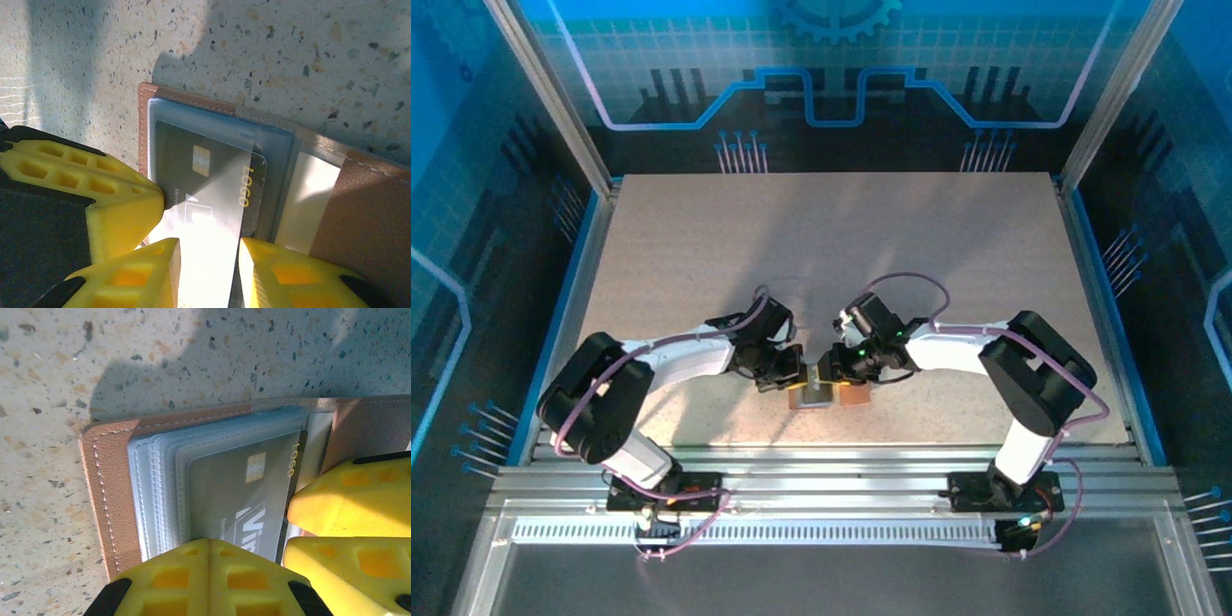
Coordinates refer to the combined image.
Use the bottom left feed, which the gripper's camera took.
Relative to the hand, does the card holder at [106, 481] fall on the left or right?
left

